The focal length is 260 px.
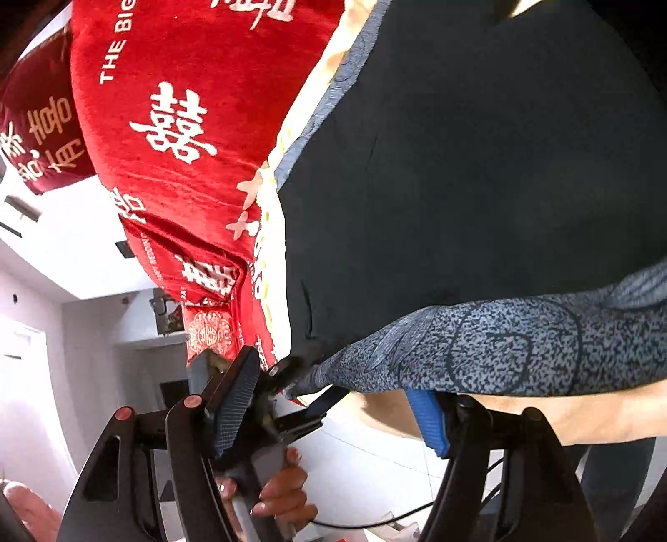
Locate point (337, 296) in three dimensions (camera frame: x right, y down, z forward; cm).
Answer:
(0.8, 1.3, 23.4)

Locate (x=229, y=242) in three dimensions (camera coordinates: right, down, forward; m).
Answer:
(-0.347, -0.136, 0.840)

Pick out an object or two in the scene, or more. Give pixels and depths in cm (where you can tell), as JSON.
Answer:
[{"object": "pants", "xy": [480, 167], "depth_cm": 10.0}, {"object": "waistband", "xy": [521, 350]}]

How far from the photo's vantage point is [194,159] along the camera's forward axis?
0.454 meters

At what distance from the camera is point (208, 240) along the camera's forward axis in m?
0.829

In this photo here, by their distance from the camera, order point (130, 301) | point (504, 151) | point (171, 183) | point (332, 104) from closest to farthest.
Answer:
1. point (504, 151)
2. point (332, 104)
3. point (171, 183)
4. point (130, 301)

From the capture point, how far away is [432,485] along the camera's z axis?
75.5 centimetres

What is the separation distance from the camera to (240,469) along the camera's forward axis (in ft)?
0.500

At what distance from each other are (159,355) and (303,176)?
3.336m

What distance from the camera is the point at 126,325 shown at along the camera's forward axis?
2.481 metres

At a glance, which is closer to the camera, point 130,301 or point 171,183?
point 171,183

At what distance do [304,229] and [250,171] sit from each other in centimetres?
30.8

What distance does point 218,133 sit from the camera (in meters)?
0.399

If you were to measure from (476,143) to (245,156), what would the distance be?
48.1cm

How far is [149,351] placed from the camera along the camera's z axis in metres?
2.594

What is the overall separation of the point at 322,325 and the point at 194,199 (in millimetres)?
557

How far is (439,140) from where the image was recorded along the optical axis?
12.2cm

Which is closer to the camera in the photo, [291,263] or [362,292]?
[362,292]
